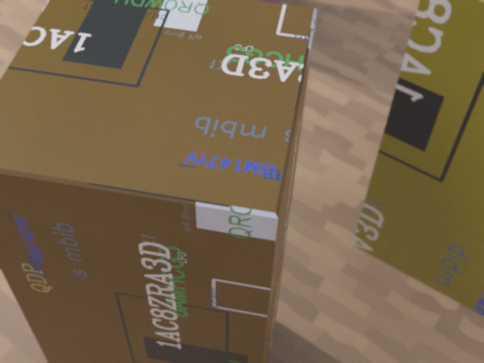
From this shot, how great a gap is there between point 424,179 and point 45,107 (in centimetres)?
18.9

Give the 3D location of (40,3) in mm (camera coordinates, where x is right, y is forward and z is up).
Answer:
(-149, 489, 132)

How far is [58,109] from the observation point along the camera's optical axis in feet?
0.515

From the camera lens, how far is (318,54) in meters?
0.460

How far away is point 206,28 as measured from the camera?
0.581ft

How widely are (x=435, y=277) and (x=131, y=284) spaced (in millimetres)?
208

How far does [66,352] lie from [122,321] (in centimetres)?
3.9

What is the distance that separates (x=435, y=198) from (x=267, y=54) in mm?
156

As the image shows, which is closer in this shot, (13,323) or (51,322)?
(51,322)

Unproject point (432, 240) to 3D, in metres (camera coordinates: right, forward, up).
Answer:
(0.092, 0.319, -0.028)

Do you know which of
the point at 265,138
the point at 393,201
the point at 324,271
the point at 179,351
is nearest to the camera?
the point at 265,138

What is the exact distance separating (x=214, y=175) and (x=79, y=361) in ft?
0.365

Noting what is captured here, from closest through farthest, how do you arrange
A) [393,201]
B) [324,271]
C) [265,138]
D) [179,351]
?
[265,138], [179,351], [393,201], [324,271]

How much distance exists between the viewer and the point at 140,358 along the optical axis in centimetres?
21.1

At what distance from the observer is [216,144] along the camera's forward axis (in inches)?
5.95

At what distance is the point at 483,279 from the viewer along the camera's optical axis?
31.6 centimetres

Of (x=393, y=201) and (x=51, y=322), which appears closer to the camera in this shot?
(x=51, y=322)

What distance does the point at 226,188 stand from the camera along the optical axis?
143mm

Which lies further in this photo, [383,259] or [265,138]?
[383,259]

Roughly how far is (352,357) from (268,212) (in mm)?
203

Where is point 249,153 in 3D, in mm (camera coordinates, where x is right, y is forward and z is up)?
(2, 149, 6)

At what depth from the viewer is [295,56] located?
0.171 meters

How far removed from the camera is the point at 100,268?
0.170 meters
